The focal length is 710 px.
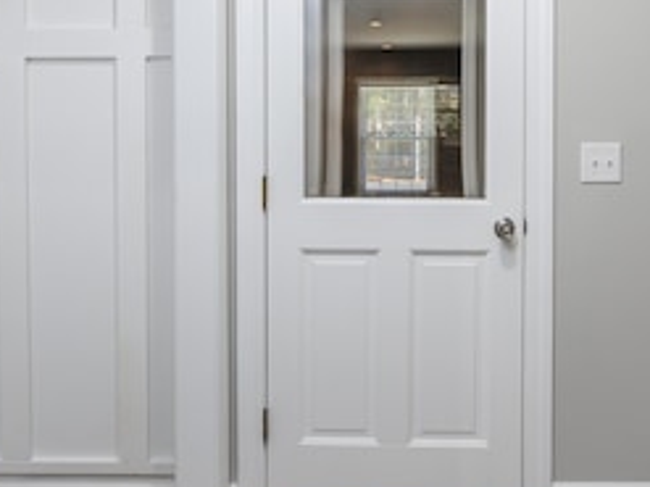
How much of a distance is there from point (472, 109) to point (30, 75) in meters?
1.42

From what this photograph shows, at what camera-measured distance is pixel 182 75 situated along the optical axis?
212 cm

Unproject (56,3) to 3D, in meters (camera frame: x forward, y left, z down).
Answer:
(2.26, 0.85, -0.78)

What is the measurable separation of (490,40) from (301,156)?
28.0 inches

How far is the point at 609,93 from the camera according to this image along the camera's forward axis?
2.15m

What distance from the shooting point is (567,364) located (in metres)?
2.28

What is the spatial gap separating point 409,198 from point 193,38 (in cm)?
84

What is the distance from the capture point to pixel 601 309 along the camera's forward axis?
225 centimetres

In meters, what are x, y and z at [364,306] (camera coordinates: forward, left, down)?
(2.33, -0.14, 0.19)

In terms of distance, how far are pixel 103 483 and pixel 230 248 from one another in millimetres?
871

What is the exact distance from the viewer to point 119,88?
228 cm

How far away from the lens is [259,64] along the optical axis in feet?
7.30

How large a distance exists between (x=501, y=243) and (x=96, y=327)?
1336mm

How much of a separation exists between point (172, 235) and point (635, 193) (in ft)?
4.89

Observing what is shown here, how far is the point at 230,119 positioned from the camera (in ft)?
7.41

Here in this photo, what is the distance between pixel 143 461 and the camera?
2.46 metres

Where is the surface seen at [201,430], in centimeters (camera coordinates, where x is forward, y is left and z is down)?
(226, 36, 54)

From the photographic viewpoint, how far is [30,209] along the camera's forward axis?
2.37m
